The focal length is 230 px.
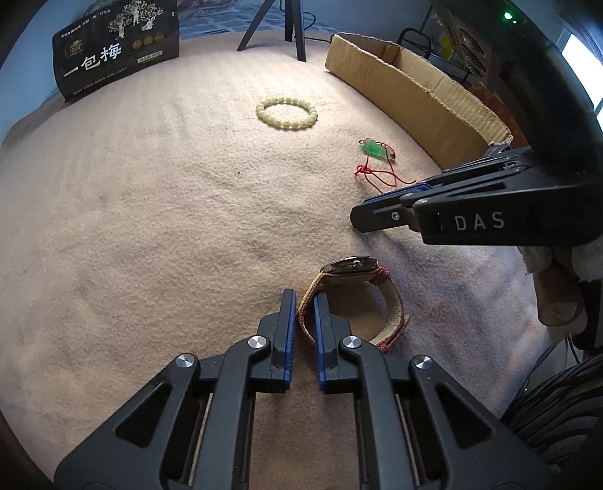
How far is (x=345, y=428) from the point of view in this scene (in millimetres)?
96

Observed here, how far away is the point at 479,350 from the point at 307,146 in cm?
22.2

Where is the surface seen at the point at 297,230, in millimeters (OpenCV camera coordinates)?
(-3, -5, 147)

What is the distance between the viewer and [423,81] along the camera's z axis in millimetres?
294

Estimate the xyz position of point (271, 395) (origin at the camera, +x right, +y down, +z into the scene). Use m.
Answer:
(-0.016, 0.082, 0.100)

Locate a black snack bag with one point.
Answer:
[112, 49]

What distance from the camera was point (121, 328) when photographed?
0.098 metres

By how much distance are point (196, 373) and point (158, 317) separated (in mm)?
66

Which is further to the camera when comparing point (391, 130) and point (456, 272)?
point (391, 130)

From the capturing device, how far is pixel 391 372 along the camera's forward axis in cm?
6.4

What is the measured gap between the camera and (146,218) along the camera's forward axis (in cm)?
13.2

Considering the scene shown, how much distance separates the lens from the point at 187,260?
0.125 m

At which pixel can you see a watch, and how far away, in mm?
(354, 297), 132 mm

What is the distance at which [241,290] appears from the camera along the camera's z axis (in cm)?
12.4

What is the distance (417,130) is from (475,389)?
0.256 meters

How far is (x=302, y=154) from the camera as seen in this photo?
0.588 ft

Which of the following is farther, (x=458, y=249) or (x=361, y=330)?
(x=458, y=249)

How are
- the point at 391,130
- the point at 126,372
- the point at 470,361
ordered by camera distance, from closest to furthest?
the point at 126,372, the point at 470,361, the point at 391,130

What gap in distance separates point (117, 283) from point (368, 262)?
15.2cm
